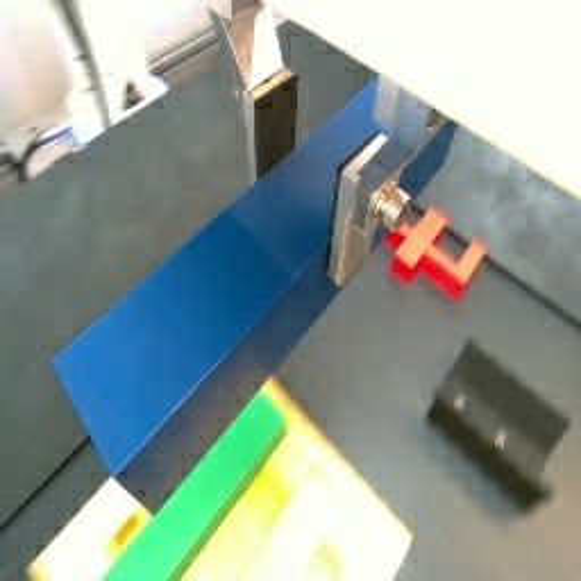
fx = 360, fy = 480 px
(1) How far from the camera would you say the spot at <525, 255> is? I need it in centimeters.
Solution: 51 cm
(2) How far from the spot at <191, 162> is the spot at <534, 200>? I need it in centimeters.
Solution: 48 cm
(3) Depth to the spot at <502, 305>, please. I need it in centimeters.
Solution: 50 cm
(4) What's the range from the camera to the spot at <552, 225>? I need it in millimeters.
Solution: 488 mm
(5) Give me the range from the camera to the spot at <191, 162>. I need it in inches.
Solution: 18 in
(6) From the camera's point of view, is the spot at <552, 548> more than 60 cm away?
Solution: No
